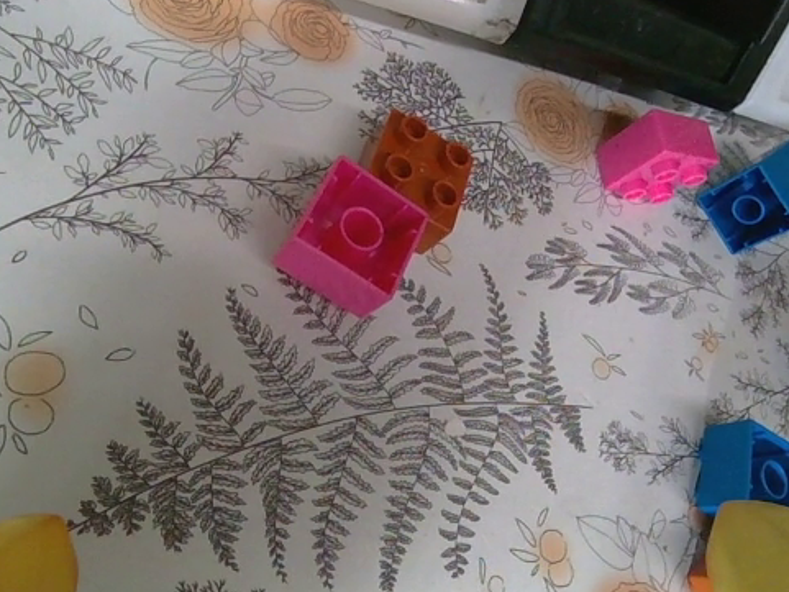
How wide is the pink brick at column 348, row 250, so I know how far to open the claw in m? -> It's about 0.031 m across.
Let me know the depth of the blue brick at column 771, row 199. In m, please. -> Approximately 0.270 m.
